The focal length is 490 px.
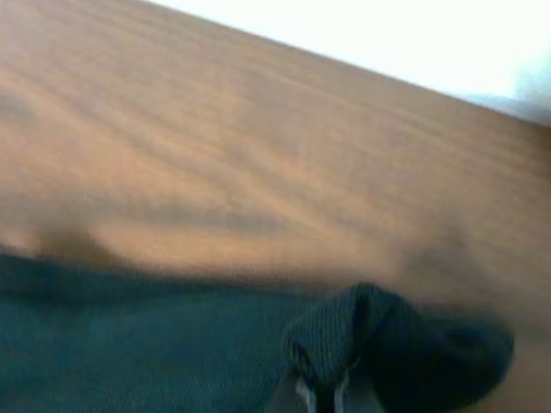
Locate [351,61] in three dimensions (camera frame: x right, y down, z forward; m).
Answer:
(0.027, -0.051, 0.170)

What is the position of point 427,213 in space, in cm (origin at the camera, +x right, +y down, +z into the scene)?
(4.7, 0.2, 14.5)

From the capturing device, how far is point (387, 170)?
0.153m

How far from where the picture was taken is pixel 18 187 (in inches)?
6.89

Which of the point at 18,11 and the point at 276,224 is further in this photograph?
the point at 18,11

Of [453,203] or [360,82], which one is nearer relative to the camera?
[453,203]

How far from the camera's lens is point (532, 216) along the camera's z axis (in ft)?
0.455

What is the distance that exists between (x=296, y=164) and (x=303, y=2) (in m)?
0.052

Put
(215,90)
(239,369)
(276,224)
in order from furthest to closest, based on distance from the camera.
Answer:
(215,90) → (276,224) → (239,369)

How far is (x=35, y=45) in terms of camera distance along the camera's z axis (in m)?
0.199

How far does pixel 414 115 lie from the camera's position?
15.9 centimetres

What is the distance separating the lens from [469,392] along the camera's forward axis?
0.122 meters

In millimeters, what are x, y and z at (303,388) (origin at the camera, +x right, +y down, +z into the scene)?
(5, 29, 77)

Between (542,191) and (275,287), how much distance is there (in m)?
0.087

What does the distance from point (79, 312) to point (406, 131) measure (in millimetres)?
115

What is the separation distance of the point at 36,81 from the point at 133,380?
122 mm

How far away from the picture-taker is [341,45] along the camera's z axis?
6.54 inches

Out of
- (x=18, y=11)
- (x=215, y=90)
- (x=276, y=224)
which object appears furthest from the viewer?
(x=18, y=11)

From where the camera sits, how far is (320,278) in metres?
0.144

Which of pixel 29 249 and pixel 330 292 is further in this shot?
pixel 29 249

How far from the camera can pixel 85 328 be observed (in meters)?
0.144

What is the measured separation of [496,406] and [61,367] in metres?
0.120

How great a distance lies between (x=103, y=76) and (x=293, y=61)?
0.071 meters
